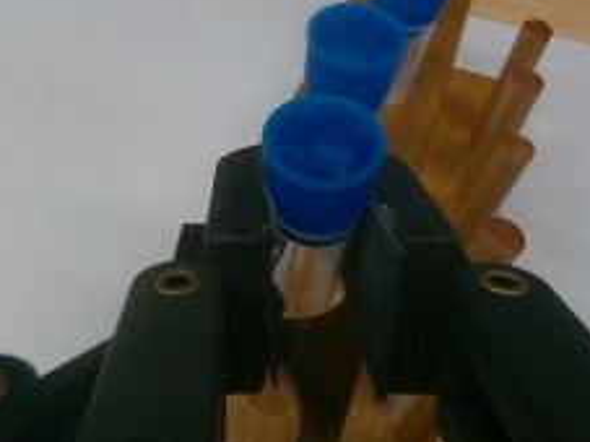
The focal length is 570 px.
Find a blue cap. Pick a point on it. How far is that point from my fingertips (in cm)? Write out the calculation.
Where the fingertips would meet: at (296, 198), depth ≈ 11.2 cm
Blue cap: at (323, 133), depth ≈ 8.0 cm
Ahead = object depth - fingertip depth = 8.0 - 11.2 = -3.2 cm
Right of the fingertips ≈ 0.1 cm
Down from the fingertips ≈ -1.1 cm
Distance = sqrt(ahead^2 + right^2 + down^2) = sqrt((-3.2)^2 + 0.1^2 + (-1.1)^2) = 3.4 cm
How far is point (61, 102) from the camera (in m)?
0.264
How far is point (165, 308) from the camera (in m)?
0.066
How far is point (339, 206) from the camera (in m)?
0.079
